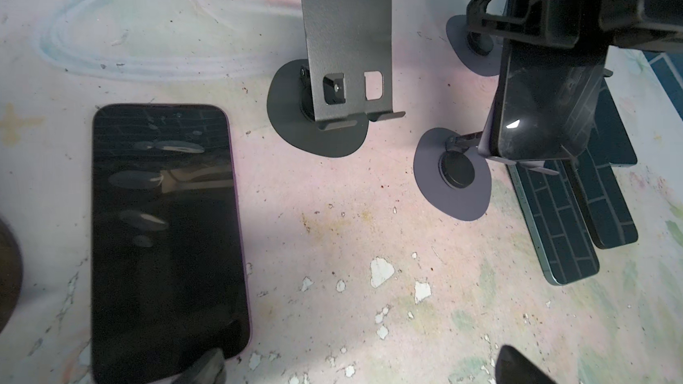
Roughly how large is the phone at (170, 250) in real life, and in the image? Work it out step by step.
Actual span ≈ 14.6 cm
Endpoints: (170, 105), (170, 375)
Span in pixels = 375 − 105 = 270 px
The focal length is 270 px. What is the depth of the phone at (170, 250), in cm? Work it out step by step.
Depth = focal length × actual span ÷ span in pixels = 270 × 14.6 ÷ 270 = 14.6 cm
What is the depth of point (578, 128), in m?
0.179
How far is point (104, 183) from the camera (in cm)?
15.1
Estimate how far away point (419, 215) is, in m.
0.227
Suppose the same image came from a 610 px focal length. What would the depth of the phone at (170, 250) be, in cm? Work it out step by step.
Depth = focal length × actual span ÷ span in pixels = 610 × 14.6 ÷ 270 = 33.0 cm
